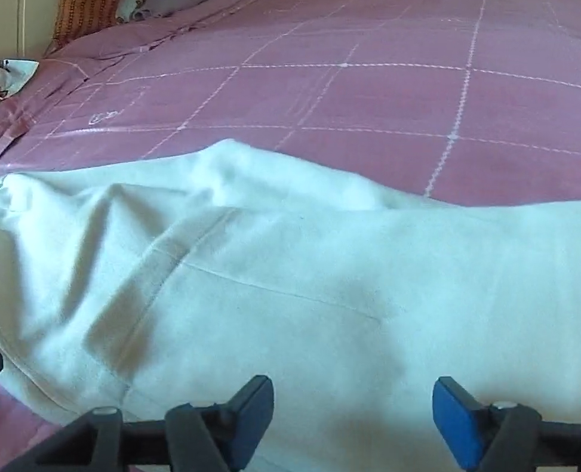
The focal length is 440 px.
spatial distance the surface at x=264, y=226 to the surface at x=356, y=55 (inches)	14.4
camera range to the surface at x=365, y=378 (inches)	7.4
pixel of the pink quilted bed	x=544, y=84
